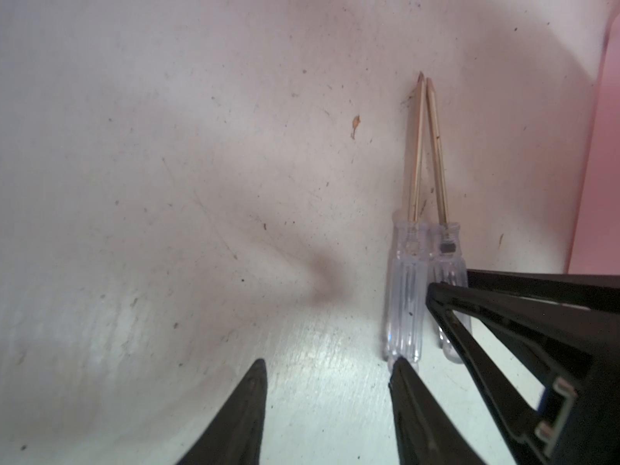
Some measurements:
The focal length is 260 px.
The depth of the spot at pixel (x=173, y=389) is 11 centimetres.
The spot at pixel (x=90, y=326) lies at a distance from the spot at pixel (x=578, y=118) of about 31 centimetres.
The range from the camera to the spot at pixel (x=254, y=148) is 11 centimetres.
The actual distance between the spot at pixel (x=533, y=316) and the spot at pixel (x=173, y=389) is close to 14 centimetres.
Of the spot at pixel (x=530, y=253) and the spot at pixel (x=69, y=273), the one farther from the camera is the spot at pixel (x=530, y=253).
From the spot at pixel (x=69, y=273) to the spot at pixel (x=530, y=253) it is 25 centimetres.
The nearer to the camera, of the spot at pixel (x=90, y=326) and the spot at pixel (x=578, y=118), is the spot at pixel (x=90, y=326).
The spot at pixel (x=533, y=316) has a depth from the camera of 9 centimetres.
